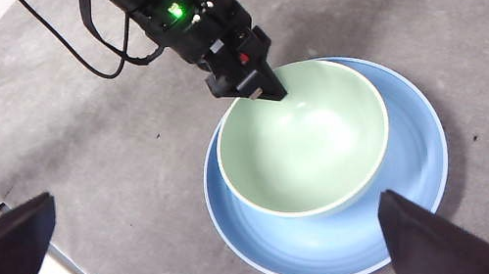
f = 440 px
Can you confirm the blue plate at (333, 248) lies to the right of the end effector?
yes
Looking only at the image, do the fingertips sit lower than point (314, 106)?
yes
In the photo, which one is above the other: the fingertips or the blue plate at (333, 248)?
the fingertips
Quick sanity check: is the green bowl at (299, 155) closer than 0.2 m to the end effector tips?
no
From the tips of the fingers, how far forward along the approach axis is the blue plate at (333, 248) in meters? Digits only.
0.168
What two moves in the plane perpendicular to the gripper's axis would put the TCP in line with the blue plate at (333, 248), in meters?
right: 0.088; down: 0.154
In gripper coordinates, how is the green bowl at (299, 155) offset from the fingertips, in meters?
right: 0.072; down: 0.114; forward: 0.239
